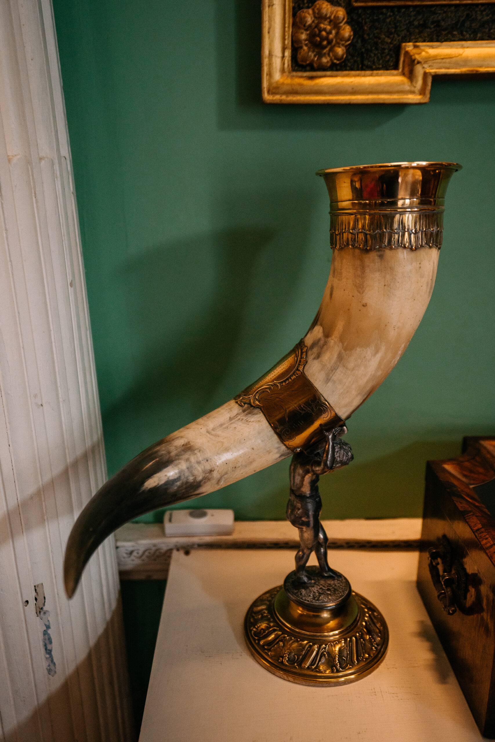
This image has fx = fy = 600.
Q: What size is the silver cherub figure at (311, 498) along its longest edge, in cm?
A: 13.0 centimetres
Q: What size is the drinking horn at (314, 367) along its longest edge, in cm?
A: 41.5 centimetres
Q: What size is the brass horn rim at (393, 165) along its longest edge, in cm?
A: 9.9 centimetres
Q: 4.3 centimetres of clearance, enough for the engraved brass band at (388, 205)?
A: No
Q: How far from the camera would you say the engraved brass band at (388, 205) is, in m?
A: 0.408 metres
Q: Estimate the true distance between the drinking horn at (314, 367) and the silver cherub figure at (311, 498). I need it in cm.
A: 12.2 centimetres
